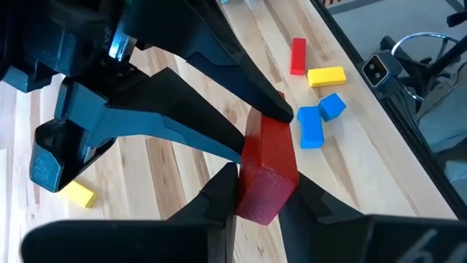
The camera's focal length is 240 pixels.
**Which side, right or left, should the arm veer to avoid clipping the blue cube @ (331, 106)?
(A) left (B) right**
(A)

**If the right half of the photo were blacked out, could you still see the yellow block @ (330, 76)?
(A) no (B) yes**
(A)

